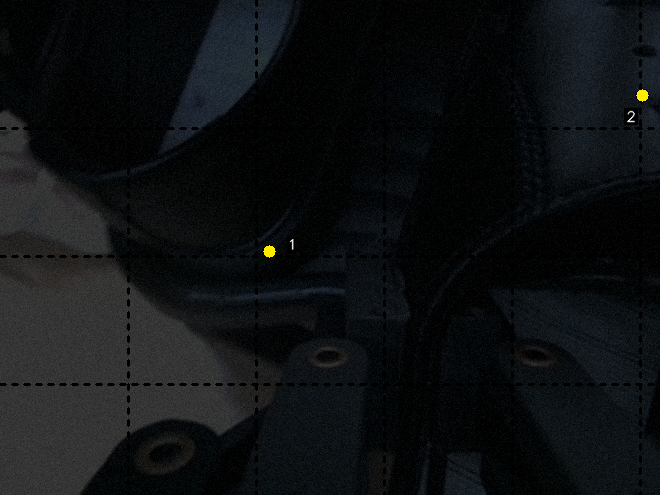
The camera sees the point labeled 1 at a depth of 182 mm.
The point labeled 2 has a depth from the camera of 84 mm.
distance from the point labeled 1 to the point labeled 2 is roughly 128 mm
